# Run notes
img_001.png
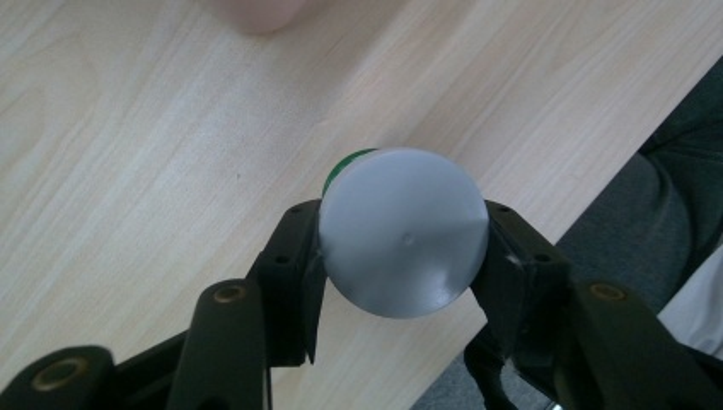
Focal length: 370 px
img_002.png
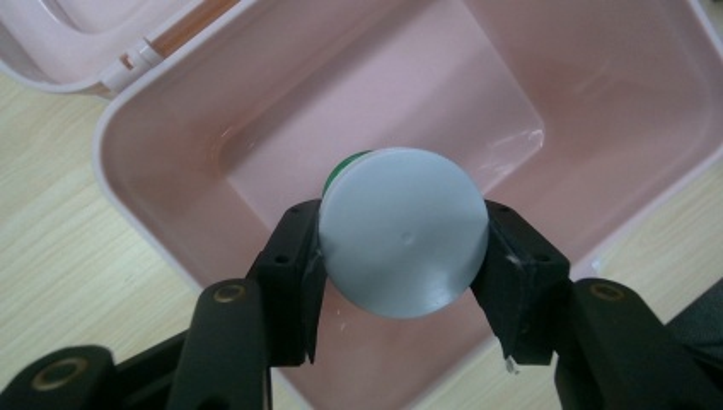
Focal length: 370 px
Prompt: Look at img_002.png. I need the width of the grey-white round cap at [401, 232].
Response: 39 mm.

